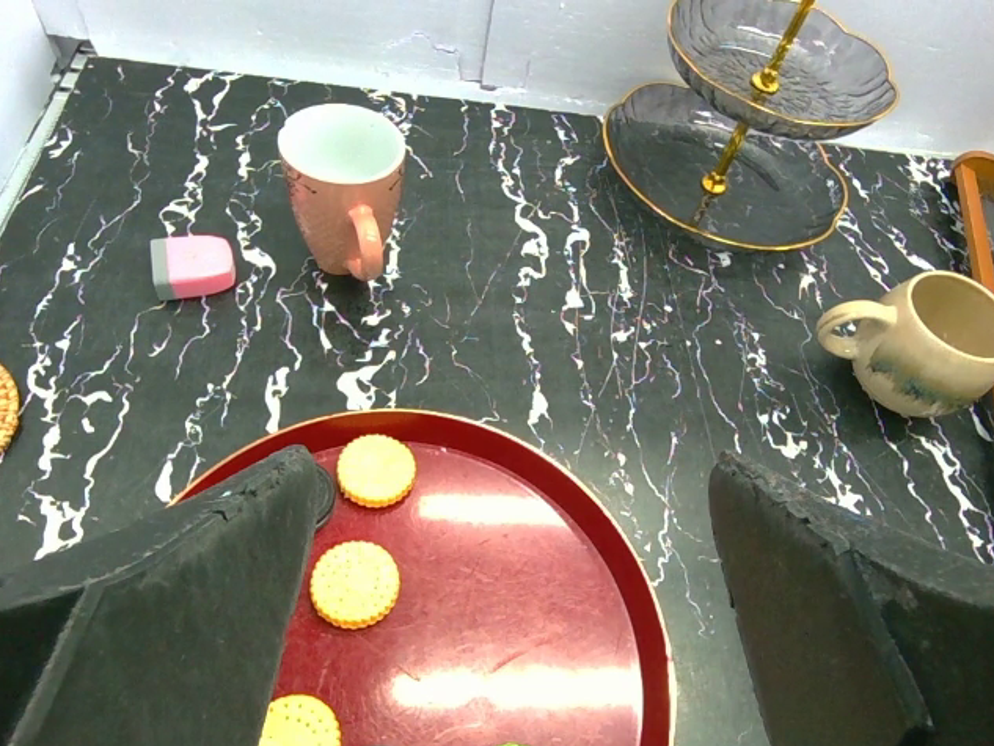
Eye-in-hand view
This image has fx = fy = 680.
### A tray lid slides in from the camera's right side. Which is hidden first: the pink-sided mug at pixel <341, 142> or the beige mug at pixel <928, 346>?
the beige mug

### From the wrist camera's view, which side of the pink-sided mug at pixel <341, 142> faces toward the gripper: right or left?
right

